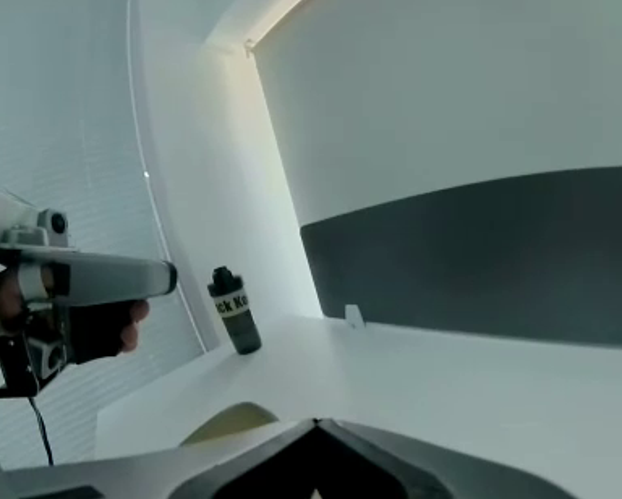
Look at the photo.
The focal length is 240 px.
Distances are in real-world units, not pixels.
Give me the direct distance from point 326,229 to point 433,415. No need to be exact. roughly 41 cm
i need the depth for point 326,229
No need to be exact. roughly 54 cm
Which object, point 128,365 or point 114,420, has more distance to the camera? point 128,365
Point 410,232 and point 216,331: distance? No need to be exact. roughly 61 cm
